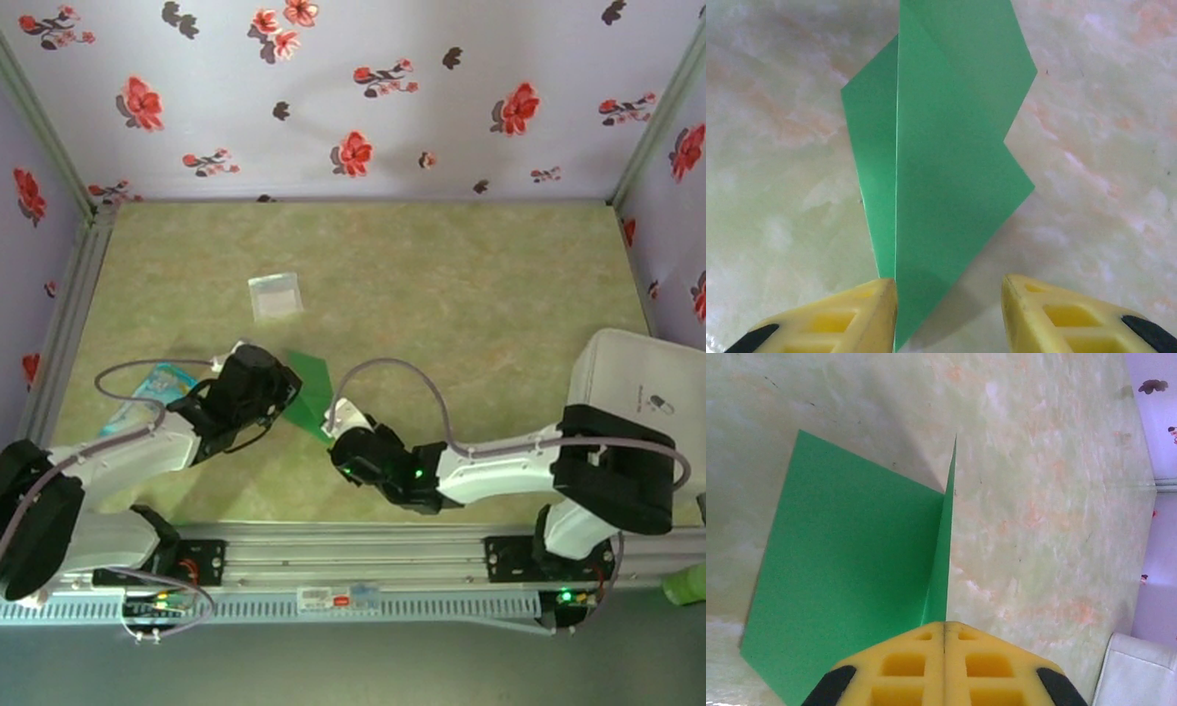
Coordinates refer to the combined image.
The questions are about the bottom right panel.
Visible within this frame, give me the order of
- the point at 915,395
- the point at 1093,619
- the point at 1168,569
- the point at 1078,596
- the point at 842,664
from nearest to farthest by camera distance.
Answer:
the point at 842,664
the point at 915,395
the point at 1078,596
the point at 1093,619
the point at 1168,569

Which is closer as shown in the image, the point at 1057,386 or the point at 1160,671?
the point at 1057,386

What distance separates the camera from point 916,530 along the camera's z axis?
177mm

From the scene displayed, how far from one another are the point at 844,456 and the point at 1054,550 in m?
0.255

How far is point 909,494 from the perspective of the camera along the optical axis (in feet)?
0.567

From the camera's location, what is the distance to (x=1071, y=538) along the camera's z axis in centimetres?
35.1

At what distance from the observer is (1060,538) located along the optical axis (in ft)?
1.079

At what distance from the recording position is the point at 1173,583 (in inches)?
25.28

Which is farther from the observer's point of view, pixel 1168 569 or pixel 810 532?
pixel 1168 569

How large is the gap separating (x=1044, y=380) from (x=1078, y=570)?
9.22 inches

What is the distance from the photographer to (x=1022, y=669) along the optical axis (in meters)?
0.062

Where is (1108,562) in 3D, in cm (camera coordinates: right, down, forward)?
(27.3, 5.5, 46.7)

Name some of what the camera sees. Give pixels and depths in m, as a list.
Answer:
- green paper plane (853, 573): 0.150 m

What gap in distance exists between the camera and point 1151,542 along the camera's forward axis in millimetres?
704

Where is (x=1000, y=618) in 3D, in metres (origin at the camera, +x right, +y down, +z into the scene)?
(0.051, 0.078, 0.252)

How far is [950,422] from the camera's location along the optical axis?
19.3 centimetres

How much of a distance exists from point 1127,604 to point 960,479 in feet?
1.813

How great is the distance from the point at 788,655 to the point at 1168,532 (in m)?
0.836
